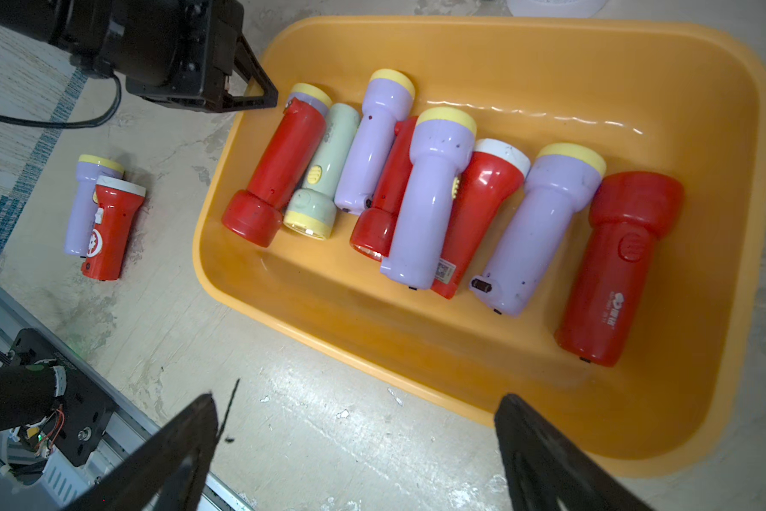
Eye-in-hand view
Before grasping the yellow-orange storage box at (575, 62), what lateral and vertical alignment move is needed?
Right: 16 cm, up: 11 cm
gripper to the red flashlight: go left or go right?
Left
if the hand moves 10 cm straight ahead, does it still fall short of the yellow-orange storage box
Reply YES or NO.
YES
